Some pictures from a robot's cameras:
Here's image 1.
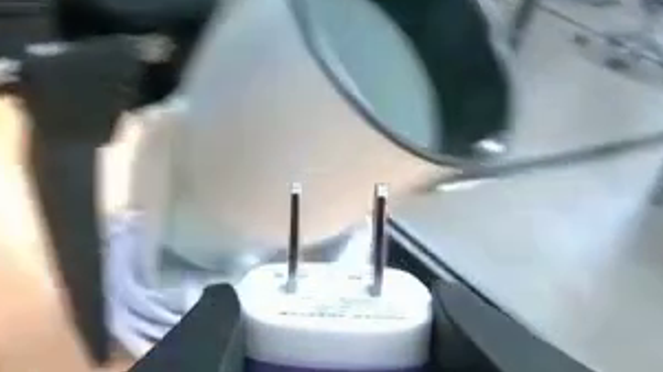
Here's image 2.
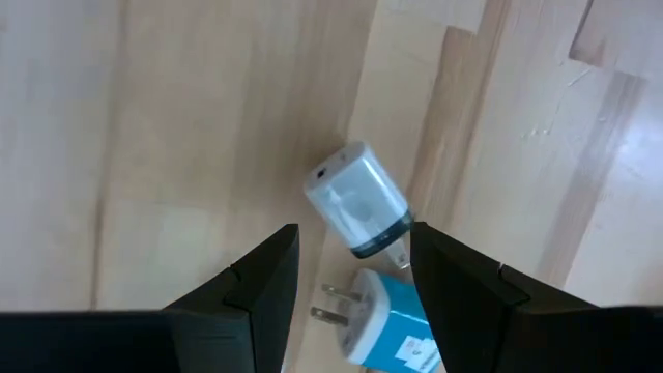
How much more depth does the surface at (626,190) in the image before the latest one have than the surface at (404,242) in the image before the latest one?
251.1 centimetres.
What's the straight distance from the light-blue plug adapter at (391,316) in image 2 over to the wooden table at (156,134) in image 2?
11.7 centimetres.
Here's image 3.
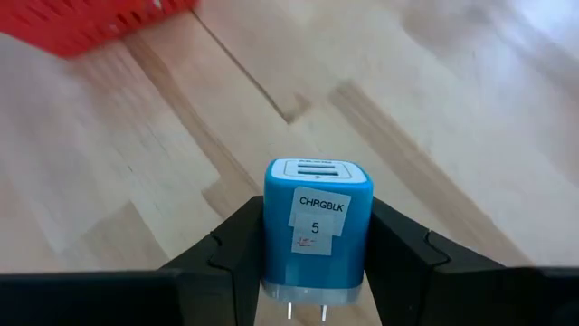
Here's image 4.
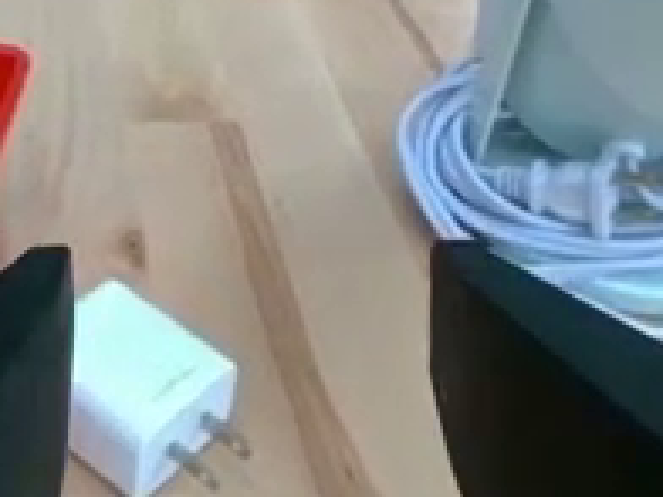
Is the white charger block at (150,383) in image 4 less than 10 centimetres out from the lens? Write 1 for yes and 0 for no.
0
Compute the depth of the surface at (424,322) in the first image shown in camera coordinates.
9.9 centimetres.
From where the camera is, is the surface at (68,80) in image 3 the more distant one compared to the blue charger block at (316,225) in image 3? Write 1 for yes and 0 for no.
1
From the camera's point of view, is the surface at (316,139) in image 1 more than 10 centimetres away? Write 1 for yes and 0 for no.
1
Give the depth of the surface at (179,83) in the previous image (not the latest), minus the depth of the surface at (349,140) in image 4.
-25.3 centimetres.
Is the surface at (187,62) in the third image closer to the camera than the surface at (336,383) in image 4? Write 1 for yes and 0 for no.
1
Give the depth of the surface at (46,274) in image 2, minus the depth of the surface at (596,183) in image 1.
-279.1 centimetres.
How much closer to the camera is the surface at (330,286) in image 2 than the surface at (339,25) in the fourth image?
32.2 centimetres.
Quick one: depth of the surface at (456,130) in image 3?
15.3 centimetres.
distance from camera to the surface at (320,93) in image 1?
23.5 centimetres.
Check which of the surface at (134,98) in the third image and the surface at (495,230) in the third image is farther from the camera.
The surface at (134,98) in the third image.
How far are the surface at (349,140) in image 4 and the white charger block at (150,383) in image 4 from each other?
16.7 centimetres.
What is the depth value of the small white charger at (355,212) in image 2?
12.3 centimetres.
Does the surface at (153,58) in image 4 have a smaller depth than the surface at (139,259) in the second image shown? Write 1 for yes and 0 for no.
0
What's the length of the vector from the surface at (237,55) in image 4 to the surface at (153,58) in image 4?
3.5 centimetres.
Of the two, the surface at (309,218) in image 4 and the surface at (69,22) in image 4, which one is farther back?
The surface at (69,22) in image 4.
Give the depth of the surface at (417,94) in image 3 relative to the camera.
16.0 centimetres.
